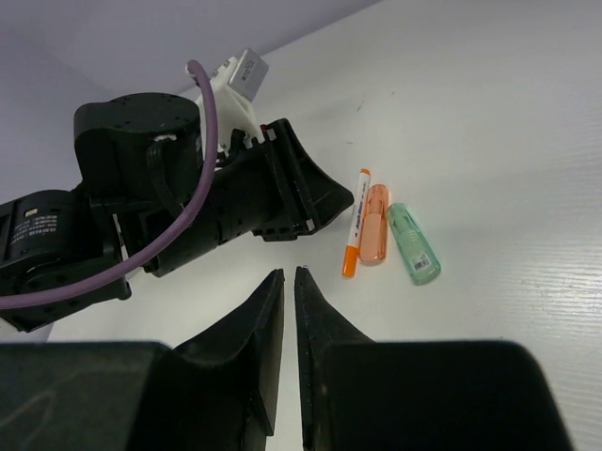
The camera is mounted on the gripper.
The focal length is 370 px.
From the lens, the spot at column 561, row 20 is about 35.4 cm away.
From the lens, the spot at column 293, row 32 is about 63.9 cm away.
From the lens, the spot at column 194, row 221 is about 25.5 cm away.
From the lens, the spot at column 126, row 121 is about 20.0 cm away.
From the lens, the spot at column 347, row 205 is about 36.4 cm away.
